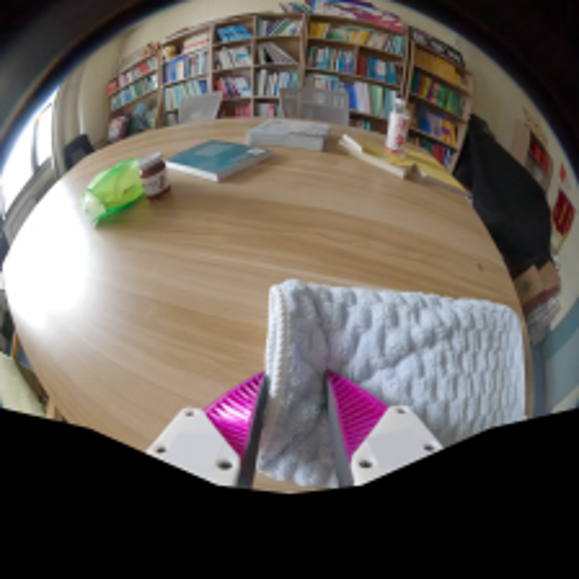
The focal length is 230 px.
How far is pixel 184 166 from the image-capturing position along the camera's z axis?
0.426 meters

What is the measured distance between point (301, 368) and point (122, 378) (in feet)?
0.629

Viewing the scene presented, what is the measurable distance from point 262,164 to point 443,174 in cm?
57.4

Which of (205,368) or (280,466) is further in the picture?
(205,368)

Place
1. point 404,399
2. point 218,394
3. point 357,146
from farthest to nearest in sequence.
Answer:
1. point 357,146
2. point 218,394
3. point 404,399

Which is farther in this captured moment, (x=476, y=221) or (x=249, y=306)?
(x=476, y=221)

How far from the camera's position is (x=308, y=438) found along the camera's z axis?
0.450 feet

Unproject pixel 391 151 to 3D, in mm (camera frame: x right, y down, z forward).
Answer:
(313, -424, 547)

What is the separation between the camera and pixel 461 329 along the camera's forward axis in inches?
7.22

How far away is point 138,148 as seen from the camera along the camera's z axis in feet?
2.197

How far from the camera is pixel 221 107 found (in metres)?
1.472

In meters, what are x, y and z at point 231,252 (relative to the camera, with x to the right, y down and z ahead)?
(-0.077, -0.048, 0.287)

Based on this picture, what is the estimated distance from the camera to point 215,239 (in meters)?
0.301

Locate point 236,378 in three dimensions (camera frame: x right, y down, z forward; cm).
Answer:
(-4.9, 8.2, 19.3)

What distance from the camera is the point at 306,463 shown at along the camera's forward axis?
0.414ft

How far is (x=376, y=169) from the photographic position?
0.490 metres

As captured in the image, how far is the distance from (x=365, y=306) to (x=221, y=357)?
144mm

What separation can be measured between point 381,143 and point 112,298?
91.3 centimetres

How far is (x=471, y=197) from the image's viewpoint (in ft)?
4.190

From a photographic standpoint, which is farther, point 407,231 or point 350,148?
point 350,148

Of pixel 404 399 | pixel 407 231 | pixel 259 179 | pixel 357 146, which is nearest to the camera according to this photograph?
pixel 404 399

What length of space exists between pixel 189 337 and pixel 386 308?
195 mm

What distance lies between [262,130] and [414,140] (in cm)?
167.7
